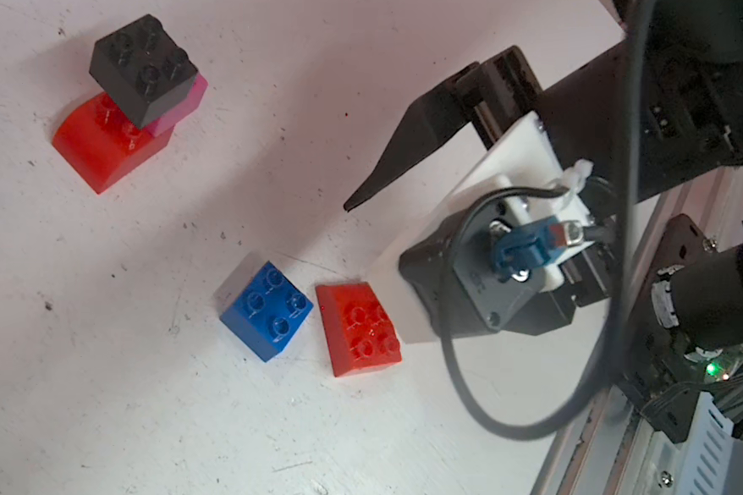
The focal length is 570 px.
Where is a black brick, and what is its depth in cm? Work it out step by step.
Position in the image: (144, 68)
Edge pixels: (110, 96), (174, 41)
Apparent size = sqrt((174 - 110)^2 + (96 - 41)^2) = 84 px
Actual size: about 3.7 cm
Depth = focal length * actual size / apparent size = 570 * 3.7 / 84 = 25.1 cm
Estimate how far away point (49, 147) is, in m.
0.269
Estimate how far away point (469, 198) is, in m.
0.195
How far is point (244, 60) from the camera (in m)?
0.342
